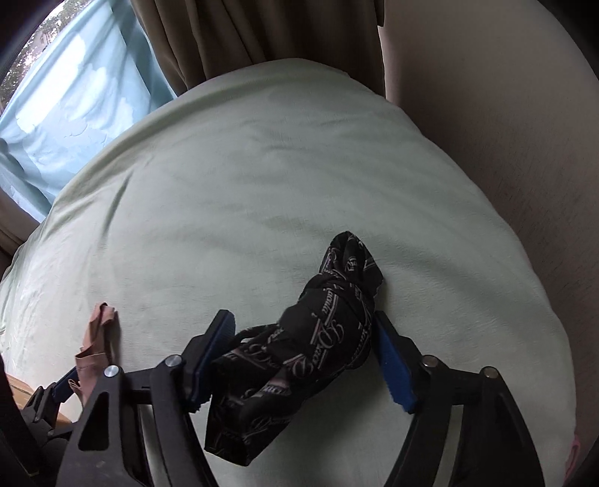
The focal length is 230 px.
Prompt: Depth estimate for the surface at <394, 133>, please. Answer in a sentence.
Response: I'd say 7.5 in.

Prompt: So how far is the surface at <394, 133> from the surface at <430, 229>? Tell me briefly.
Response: About 4.7 in.

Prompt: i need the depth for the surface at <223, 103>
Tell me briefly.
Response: About 12.4 in.

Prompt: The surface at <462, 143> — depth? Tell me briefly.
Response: Roughly 12.0 in.

